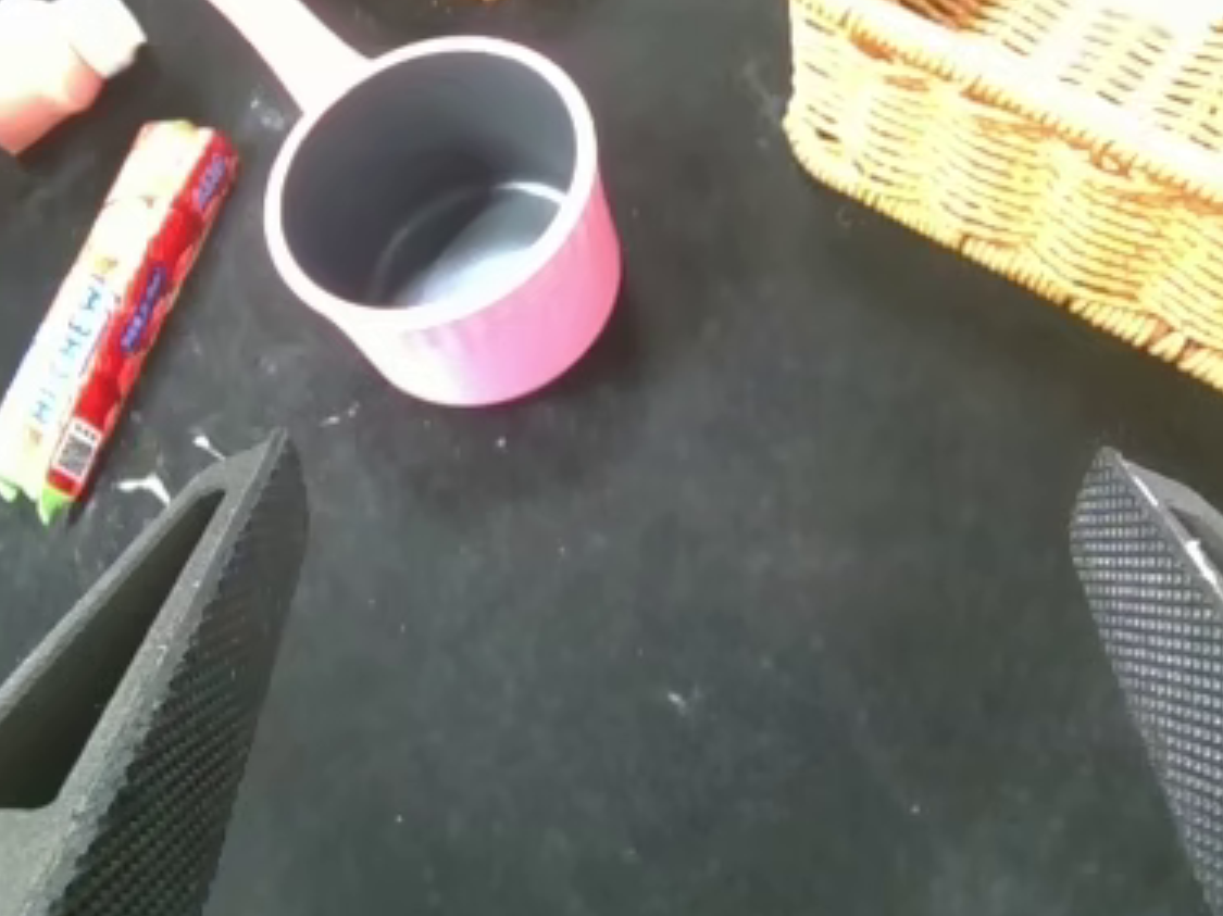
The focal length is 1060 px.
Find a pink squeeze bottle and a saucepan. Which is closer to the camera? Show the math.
Pink squeeze bottle: at (17, 66), depth: about 36.2 cm
Saucepan: at (438, 210), depth: about 32.4 cm
Compare the depths: 32.4 < 36.2
Closer to the camera: saucepan
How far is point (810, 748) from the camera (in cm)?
25.3
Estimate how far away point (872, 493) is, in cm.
27.0
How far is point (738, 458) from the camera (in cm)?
28.1
